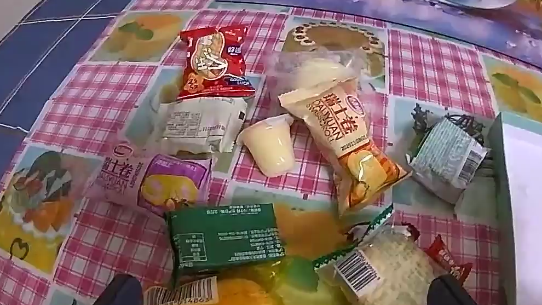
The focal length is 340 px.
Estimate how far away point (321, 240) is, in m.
0.241
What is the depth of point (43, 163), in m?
0.282
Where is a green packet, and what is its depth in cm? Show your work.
Location: (209, 240)
Opposite edges: (212, 206), (228, 267)
Size in the image = sqrt((228 - 212)^2 + (267 - 206)^2) = 63 px
True size: about 4.1 cm
Depth = focal length * true size / size in the image = 340 * 4.1 / 63 = 22.1 cm
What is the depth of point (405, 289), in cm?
17.6
